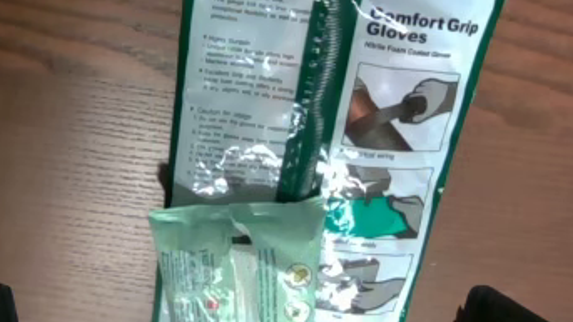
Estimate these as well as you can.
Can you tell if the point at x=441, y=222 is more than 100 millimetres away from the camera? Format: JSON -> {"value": true}
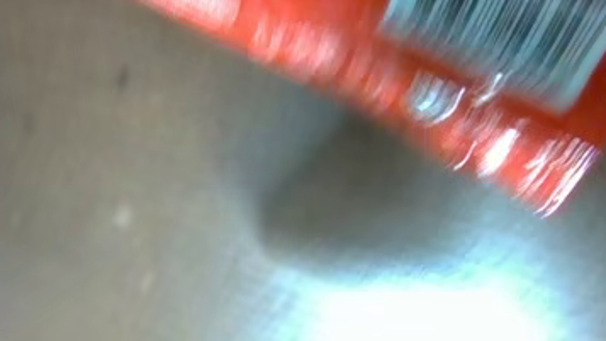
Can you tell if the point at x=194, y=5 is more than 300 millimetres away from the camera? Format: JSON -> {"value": false}
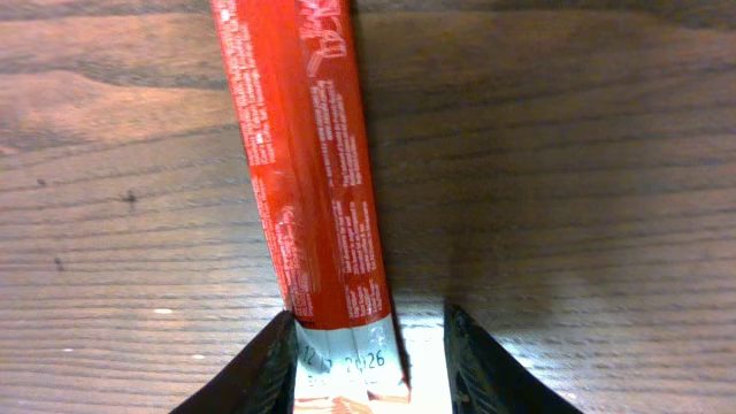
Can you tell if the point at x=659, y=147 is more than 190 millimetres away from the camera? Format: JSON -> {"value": false}
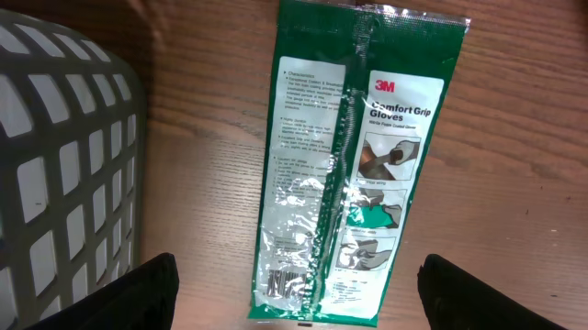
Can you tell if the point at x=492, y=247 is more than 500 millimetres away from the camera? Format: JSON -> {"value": false}
